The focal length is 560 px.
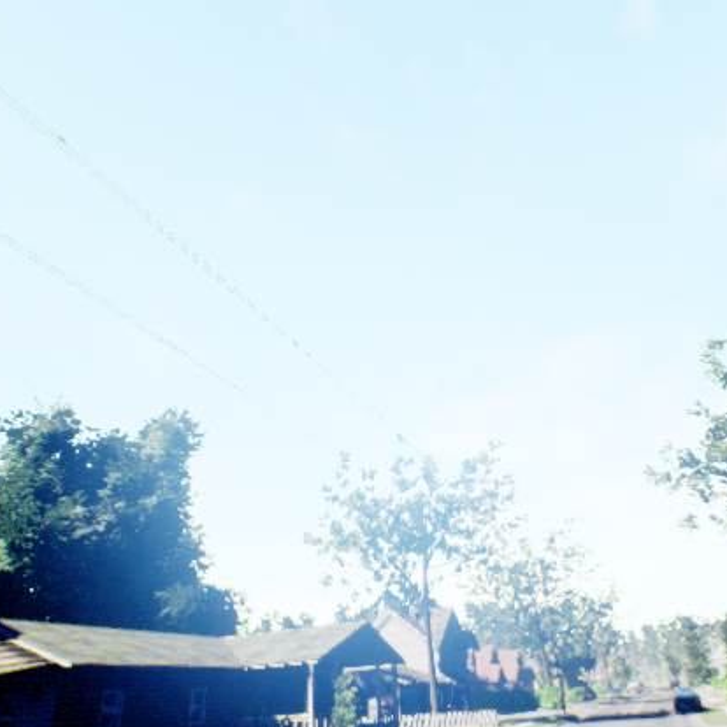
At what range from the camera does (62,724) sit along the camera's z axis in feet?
66.5

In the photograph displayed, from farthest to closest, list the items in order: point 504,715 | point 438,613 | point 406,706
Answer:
point 438,613
point 504,715
point 406,706

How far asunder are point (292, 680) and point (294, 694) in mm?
818

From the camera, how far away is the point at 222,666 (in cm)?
2636

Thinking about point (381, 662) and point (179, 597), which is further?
point (179, 597)

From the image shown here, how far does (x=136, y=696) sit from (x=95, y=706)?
2.00 m

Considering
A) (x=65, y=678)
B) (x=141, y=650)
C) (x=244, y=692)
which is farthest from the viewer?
(x=244, y=692)

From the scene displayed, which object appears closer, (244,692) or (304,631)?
(244,692)

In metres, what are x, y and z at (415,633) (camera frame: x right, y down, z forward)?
(5.55, 28.82, 55.72)

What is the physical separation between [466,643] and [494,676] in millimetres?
11615

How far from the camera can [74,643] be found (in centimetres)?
2323

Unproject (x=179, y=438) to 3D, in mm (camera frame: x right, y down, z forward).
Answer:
(-15528, 6934, 48912)

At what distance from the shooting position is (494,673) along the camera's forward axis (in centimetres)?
6521

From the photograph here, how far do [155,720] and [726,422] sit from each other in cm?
3278

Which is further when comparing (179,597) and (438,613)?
(179,597)

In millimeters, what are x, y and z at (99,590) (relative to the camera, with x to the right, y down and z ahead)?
(-19927, 17664, 42208)

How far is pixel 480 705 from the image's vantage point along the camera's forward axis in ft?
197

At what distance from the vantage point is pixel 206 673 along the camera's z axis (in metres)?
27.0

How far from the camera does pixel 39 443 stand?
1854 inches

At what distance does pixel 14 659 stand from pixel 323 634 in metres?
14.7

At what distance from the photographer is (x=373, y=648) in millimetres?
32392

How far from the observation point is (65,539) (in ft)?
131

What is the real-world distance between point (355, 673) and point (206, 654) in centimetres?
2361
